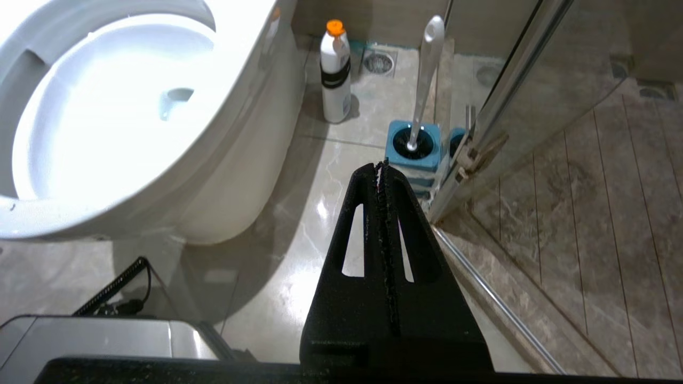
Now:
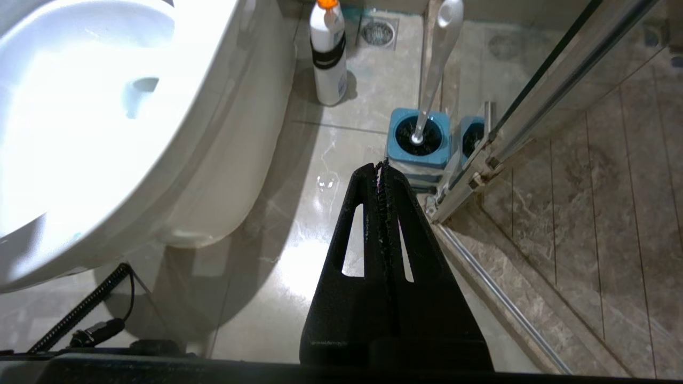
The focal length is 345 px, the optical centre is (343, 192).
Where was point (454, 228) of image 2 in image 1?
[446, 229]
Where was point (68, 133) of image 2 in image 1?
[112, 130]
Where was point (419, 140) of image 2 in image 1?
[414, 147]
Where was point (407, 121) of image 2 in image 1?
[403, 131]
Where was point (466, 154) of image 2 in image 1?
[452, 154]
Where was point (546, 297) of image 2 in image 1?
[532, 295]
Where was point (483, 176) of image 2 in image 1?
[467, 170]
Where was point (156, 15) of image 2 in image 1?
[196, 37]
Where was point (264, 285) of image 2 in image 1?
[271, 280]
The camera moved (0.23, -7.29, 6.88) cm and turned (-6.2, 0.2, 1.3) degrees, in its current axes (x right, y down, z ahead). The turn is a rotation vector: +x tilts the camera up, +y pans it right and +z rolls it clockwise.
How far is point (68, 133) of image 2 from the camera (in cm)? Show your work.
Match in image 1: (112, 130)
Lens distortion: small
Without the rotation = (112, 130) rotated by (6.2, -0.2, -1.3) degrees = (103, 96)
Shift in y = 96 − 133 = -37 px
Pixels from centre = 96 − 192 = -96 px
Depth = (focal length × move down − pixels from centre × move ahead) ÷ shift = (345 × (-7.29) − (-96) × 6.88) ÷ (-37) = (-2515.05 − (-660.48)) ÷ (-37) = -1854.57 ÷ (-37) = 50.1 cm
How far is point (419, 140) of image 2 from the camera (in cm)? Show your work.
Match in image 1: (414, 147)
Lens distortion: small
Without the rotation = (414, 147) rotated by (6.2, -0.2, -1.3) degrees = (413, 107)
Shift in y = 107 − 140 = -33 px
Pixels from centre = 107 − 192 = -85 px
Depth = (focal length × move down − pixels from centre × move ahead) ÷ shift = (345 × (-7.29) − (-85) × 6.88) ÷ (-33) = (-2515.05 − (-584.8)) ÷ (-33) = -1930.25 ÷ (-33) = 58.5 cm
